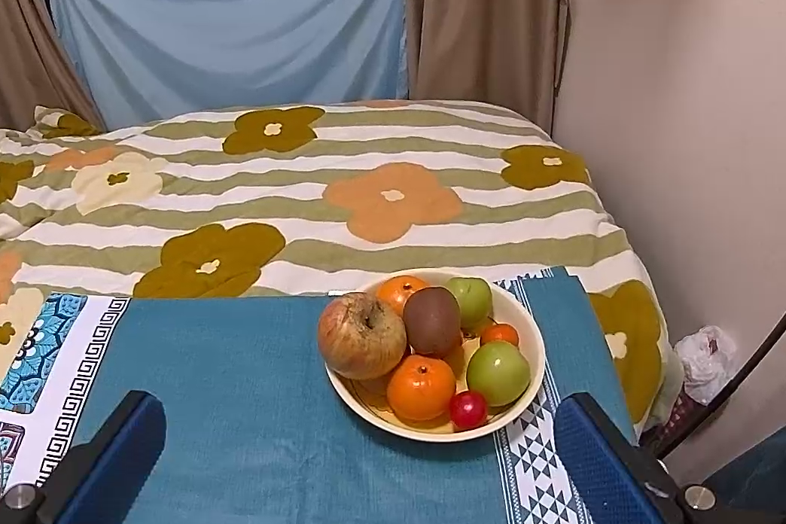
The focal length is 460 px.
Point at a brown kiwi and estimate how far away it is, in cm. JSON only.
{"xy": [430, 321], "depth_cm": 37.7}
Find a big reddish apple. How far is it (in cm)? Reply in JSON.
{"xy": [362, 335], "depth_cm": 34.9}
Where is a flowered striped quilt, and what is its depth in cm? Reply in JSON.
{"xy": [280, 196], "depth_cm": 99.3}
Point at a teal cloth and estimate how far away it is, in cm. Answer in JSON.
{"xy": [294, 503], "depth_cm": 32.6}
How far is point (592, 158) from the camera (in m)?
1.213
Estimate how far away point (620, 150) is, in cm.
105.7
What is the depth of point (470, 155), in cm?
110.1
